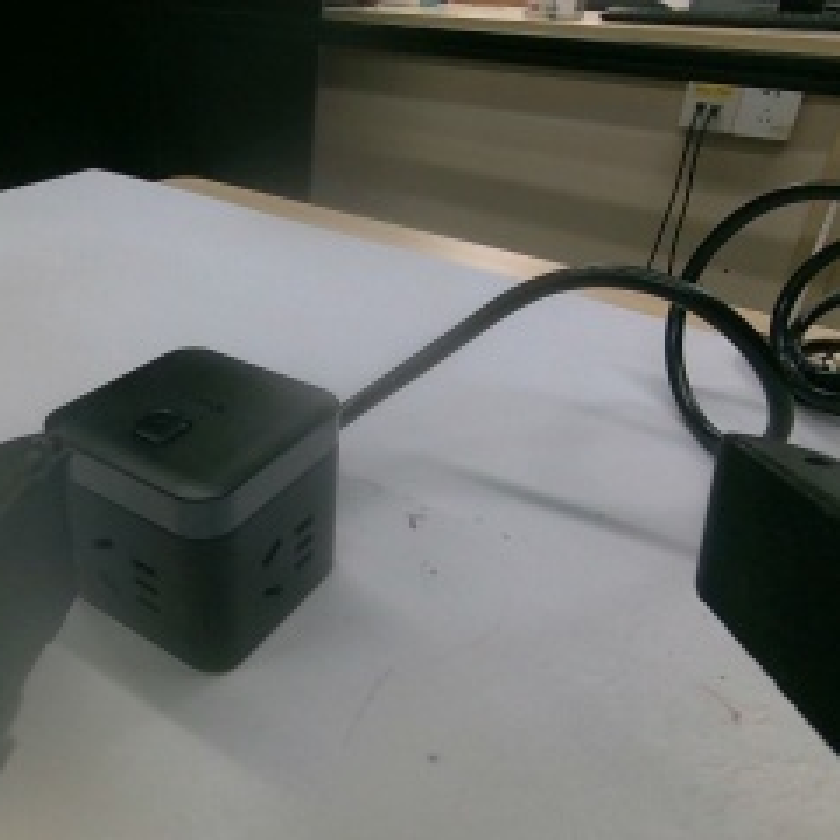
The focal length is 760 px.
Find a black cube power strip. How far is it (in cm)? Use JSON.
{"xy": [201, 439], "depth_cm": 18.5}
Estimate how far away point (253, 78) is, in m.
1.290
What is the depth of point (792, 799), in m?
0.168
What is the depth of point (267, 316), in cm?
38.7
